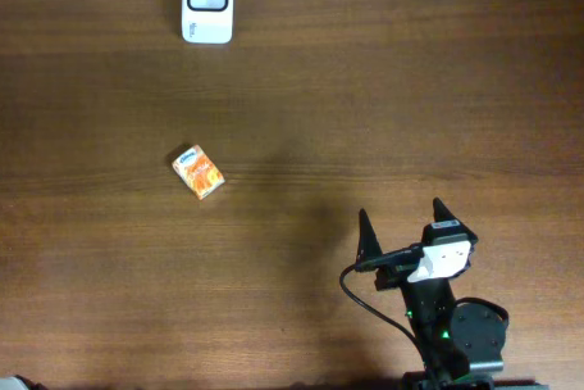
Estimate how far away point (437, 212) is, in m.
0.77
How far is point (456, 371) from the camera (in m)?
0.61
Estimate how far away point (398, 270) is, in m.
0.70
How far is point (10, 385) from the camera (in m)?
0.66
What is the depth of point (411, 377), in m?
0.71
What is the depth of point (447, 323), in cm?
60.7
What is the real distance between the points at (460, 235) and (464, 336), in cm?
15.7
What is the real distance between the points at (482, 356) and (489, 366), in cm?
1.2
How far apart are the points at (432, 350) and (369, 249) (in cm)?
13.1
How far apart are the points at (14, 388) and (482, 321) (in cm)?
51.2
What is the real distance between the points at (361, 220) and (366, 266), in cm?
7.0
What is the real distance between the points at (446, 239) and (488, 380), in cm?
18.1
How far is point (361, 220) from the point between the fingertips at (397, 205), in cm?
5.3
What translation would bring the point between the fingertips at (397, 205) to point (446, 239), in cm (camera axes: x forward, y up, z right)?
-0.6, -4.3, 6.2
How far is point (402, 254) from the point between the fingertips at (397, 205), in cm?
8.6
